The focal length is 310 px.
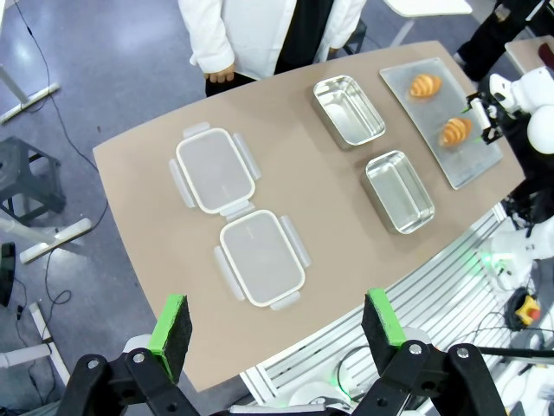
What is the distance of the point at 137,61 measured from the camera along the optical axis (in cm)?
170.8

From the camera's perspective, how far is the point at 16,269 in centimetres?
130.5

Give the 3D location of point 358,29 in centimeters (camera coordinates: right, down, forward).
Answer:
(45.5, -101.7, 149.6)

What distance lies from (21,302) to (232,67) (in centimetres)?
163.3

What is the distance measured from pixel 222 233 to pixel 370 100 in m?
0.535

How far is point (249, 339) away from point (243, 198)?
29.6 centimetres

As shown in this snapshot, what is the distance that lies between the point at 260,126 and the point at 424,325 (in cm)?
72.3

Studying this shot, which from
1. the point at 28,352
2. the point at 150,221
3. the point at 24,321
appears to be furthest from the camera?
the point at 24,321

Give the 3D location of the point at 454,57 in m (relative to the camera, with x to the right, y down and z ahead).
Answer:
(1.537, -1.336, 2.170)

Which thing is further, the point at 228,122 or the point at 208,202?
the point at 228,122

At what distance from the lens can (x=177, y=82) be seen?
5.612 feet

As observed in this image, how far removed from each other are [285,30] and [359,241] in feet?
1.819

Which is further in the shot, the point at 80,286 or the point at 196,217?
the point at 80,286

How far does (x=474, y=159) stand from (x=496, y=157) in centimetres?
11.8

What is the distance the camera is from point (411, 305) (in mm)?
823

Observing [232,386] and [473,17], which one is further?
[473,17]

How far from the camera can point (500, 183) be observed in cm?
82.5

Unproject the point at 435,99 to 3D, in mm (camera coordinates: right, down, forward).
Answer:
(500, -356, 856)

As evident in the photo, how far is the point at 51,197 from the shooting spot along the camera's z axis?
1.307 metres

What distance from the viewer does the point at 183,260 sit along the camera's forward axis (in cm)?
62.4

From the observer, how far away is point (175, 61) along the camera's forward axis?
1746 millimetres

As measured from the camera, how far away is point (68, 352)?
126.1 cm

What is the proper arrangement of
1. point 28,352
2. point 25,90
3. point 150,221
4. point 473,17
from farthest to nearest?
point 473,17 → point 25,90 → point 28,352 → point 150,221
